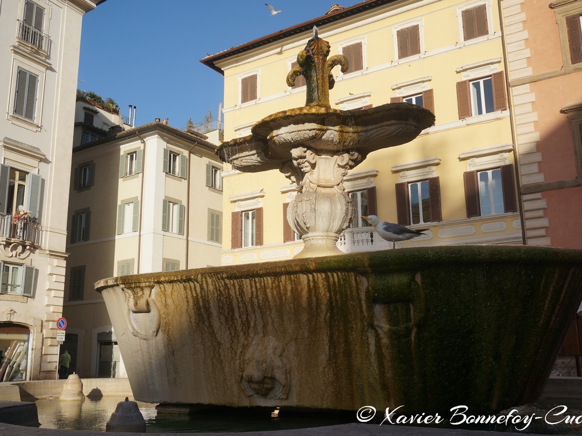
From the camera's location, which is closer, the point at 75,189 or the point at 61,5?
the point at 61,5

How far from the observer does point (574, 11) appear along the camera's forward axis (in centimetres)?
1974

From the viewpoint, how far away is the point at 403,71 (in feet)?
75.9

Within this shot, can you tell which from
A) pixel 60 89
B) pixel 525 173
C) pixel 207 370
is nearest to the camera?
pixel 207 370

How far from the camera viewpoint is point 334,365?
5.66 meters

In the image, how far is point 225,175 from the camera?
90.0ft

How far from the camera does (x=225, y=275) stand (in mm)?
6068

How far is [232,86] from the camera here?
27804 millimetres

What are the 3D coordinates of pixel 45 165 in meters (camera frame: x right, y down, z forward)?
(-9.51, -2.03, 22.86)

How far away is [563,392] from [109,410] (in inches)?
284

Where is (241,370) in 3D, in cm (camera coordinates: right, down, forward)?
(-52, 159, 615)

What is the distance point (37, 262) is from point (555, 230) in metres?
18.3

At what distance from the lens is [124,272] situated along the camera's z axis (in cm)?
2827

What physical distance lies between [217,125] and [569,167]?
25692 millimetres

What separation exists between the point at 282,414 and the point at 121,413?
6.27 feet

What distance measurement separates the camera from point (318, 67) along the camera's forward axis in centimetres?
880

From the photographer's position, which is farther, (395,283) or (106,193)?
(106,193)

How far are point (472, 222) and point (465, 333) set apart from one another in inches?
620

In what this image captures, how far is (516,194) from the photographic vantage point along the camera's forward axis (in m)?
19.8

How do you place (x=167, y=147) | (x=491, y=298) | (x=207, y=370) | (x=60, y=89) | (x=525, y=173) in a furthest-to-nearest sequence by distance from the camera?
(x=167, y=147) > (x=60, y=89) > (x=525, y=173) > (x=207, y=370) > (x=491, y=298)

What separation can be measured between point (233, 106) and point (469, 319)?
23474mm

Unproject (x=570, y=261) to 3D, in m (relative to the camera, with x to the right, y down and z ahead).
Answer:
(2.57, 0.40, 5.40)
